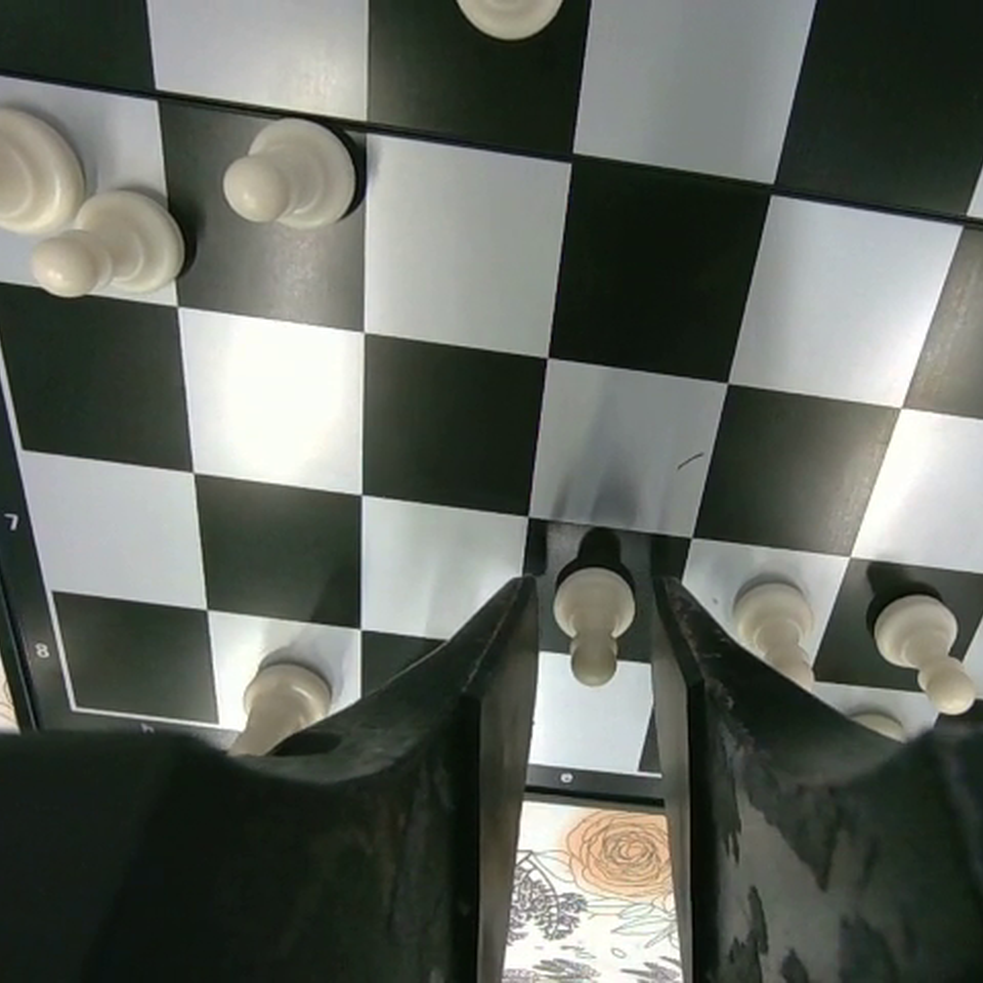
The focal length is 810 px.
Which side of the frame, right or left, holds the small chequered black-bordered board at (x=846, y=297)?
right
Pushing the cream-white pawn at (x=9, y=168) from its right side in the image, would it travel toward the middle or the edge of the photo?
the edge
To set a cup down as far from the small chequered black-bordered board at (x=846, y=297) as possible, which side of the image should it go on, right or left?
left
